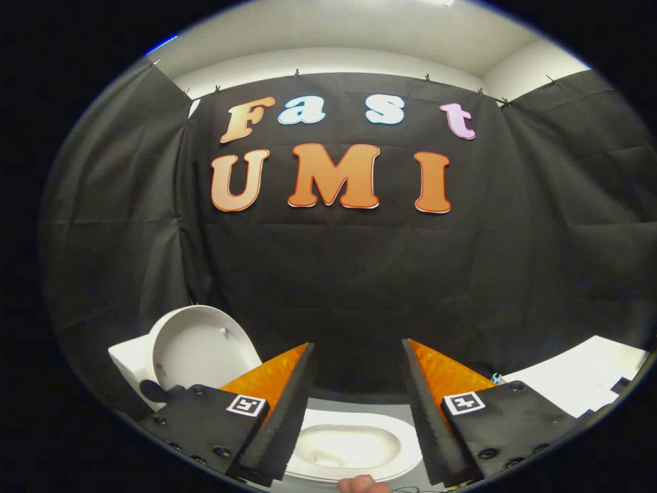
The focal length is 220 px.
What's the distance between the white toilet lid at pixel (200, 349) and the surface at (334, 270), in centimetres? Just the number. 73.8
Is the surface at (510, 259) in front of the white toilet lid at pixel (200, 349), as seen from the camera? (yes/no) no
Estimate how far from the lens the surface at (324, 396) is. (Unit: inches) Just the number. 45.3
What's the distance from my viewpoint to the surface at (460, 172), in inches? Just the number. 36.5
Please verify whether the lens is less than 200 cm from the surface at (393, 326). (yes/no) yes
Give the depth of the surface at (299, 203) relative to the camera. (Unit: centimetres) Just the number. 103.2
